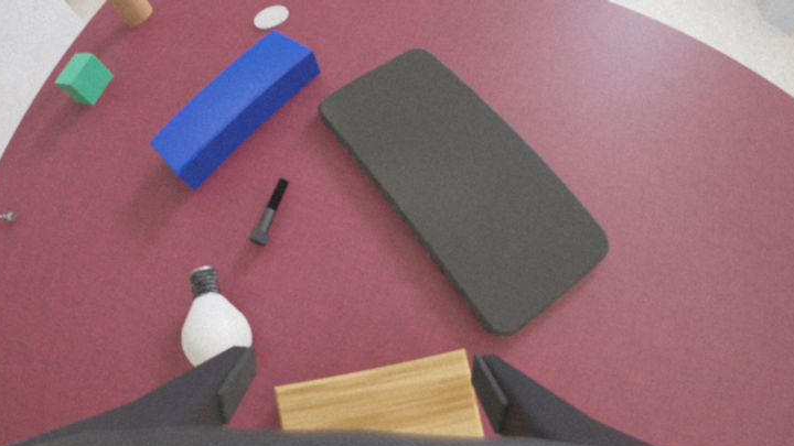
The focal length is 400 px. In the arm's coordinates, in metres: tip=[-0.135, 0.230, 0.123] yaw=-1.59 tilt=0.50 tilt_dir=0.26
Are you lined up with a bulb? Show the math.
Bulb: at (211, 319)
Spot straight below the gripper: (383, 368)
Offset right in the image ≈ -0.068 m
Offset up in the image ≈ 0.015 m
Image right, in the arm's axes = (cos(yaw), sin(yaw)) = (cos(-1.59), sin(-1.59)) = (-0.019, -1.000)
Image up, in the arm's axes = (-sin(yaw), cos(yaw)) = (1.000, -0.019)
Move = offset right × image right + offset up × image up = -0.068 × (-0.019, -1.000) + 0.015 × (1.000, -0.019) = (0.016, 0.068) m
Goal = tip + move = (-0.135, 0.230) + (0.016, 0.068) = (-0.119, 0.298) m
Length of the move = √(0.016² + 0.068²) = 0.070 m
Lined up (within 0.02 m)? 0.070 ≥ 0.02, so no
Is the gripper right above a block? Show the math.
Block: at (388, 400)
Spot straight below the gripper: (383, 368)
Offset right in the image ≈ 0.004 m
Offset up in the image ≈ -0.012 m
Image right, in the arm's axes = (cos(yaw), sin(yaw)) = (cos(-1.59), sin(-1.59)) = (-0.019, -1.000)
Image up, in the arm's axes = (-sin(yaw), cos(yaw)) = (1.000, -0.019)
Move = offset right × image right + offset up × image up = 0.004 × (-0.019, -1.000) + (-0.012) × (1.000, -0.019) = (-0.012, -0.004) m
Goal = tip + move = (-0.135, 0.230) + (-0.012, -0.004) = (-0.147, 0.226) m
Length of the move = √((-0.012)² + (-0.004)²) = 0.013 m
Lined up (within 0.02 m)? 0.013 < 0.02, so yes
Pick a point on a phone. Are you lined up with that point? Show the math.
Phone: at (467, 188)
Spot straight below the gripper: (383, 368)
Offset right in the image ≈ 0.037 m
Offset up in the image ≈ 0.081 m
Image right, in the arm's axes = (cos(yaw), sin(yaw)) = (cos(-1.59), sin(-1.59)) = (-0.019, -1.000)
Image up, in the arm's axes = (-sin(yaw), cos(yaw)) = (1.000, -0.019)
Move = offset right × image right + offset up × image up = 0.037 × (-0.019, -1.000) + 0.081 × (1.000, -0.019) = (0.080, -0.039) m
Goal = tip + move = (-0.135, 0.230) + (0.080, -0.039) = (-0.055, 0.191) m
Length of the move = √(0.080² + (-0.039)²) = 0.089 m
Lined up (within 0.02 m)? 0.089 ≥ 0.02, so no
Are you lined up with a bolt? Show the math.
Bolt: at (269, 214)
Spot straight below the gripper: (383, 368)
Offset right in the image ≈ -0.056 m
Offset up in the image ≈ 0.070 m
Image right, in the arm's axes = (cos(yaw), sin(yaw)) = (cos(-1.59), sin(-1.59)) = (-0.019, -1.000)
Image up, in the arm's axes = (-sin(yaw), cos(yaw)) = (1.000, -0.019)
Move = offset right × image right + offset up × image up = -0.056 × (-0.019, -1.000) + 0.070 × (1.000, -0.019) = (0.071, 0.055) m
Goal = tip + move = (-0.135, 0.230) + (0.071, 0.055) = (-0.064, 0.285) m
Length of the move = √(0.071² + 0.055²) = 0.090 m
Lined up (within 0.02 m)? 0.090 ≥ 0.02, so no
